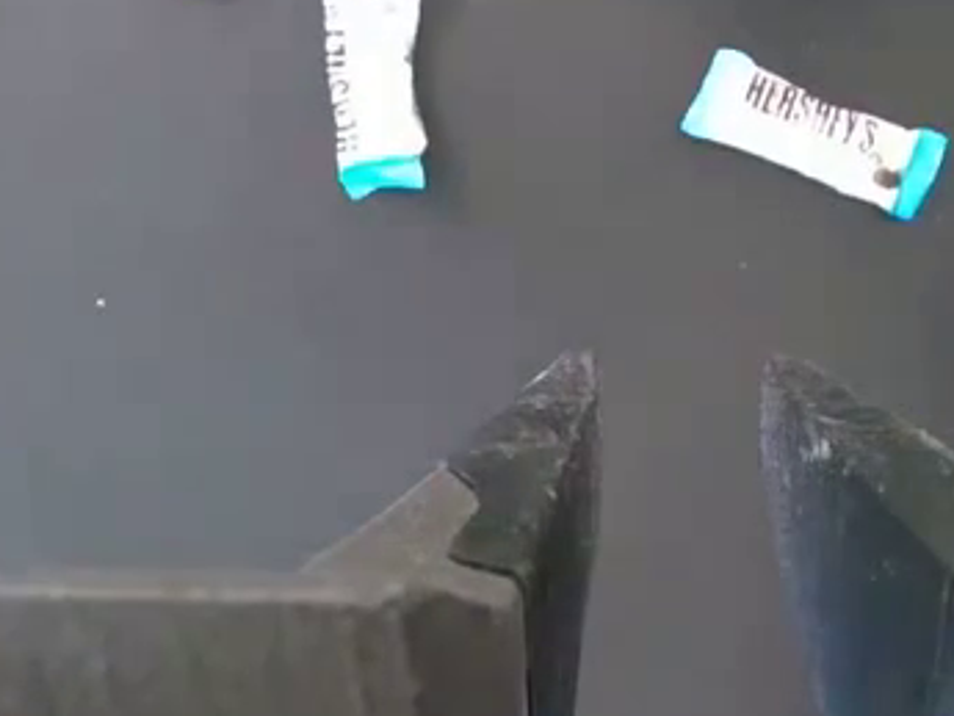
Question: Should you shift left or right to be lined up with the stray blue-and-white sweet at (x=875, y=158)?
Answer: right

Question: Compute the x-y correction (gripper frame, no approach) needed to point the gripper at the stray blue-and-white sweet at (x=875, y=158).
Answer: right 0.089 meters; down 0.029 meters

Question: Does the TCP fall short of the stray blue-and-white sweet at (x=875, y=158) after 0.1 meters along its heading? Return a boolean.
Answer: true

